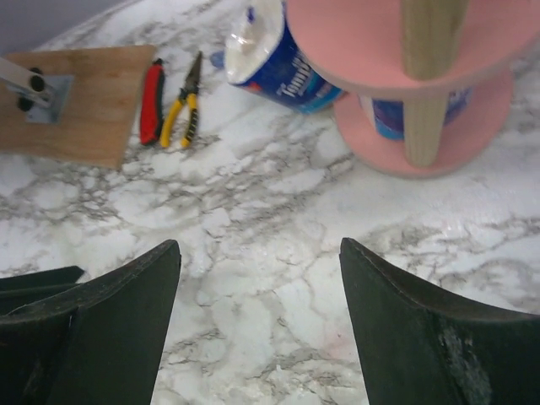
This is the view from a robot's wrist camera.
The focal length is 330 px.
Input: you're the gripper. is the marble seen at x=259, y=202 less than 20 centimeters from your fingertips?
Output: No
